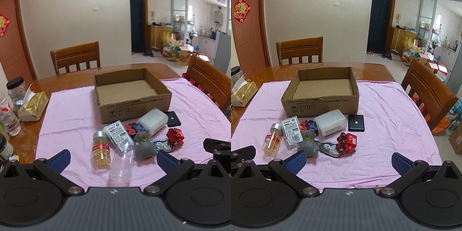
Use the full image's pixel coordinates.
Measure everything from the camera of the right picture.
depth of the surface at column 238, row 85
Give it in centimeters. approx. 45.4 cm
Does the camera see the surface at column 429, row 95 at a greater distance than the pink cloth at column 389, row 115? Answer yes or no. yes
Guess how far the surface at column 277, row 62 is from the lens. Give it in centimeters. approx. 212.3 cm
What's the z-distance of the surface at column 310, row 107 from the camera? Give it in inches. approx. 16.4 in
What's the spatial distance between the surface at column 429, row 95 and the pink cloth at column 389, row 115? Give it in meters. approx. 0.272 m
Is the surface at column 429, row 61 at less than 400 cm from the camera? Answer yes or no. yes
